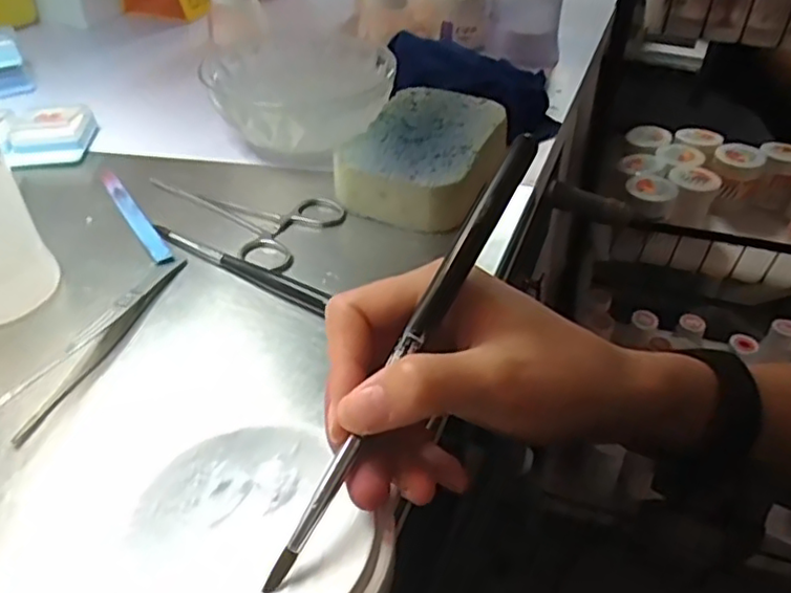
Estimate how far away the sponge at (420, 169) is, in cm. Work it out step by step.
Opposite edges: (333, 157), (505, 157)
Real span parallel to the image plane ~ 10.2 cm
Apparent span = 505 - 333 = 172 px
Focal length ~ 670 px
Distance = focal length * real span / apparent span = 670 * 10.2 / 172 = 39.7 cm
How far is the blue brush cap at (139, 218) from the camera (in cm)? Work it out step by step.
Opposite edges: (104, 172), (166, 262)
Real span parallel to the image plane ~ 6.1 cm
Apparent span = sqrt((166 - 104)**2 + (262 - 172)**2) = 109 px
Distance = focal length * real span / apparent span = 670 * 6.1 / 109 = 37.5 cm
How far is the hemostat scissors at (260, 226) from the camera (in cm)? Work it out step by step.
Opposite edges: (151, 184), (341, 205)
Real span parallel to the image plane ~ 10.7 cm
Apparent span = sqrt((341 - 151)**2 + (205 - 184)**2) = 191 px
Distance = focal length * real span / apparent span = 670 * 10.7 / 191 = 37.5 cm
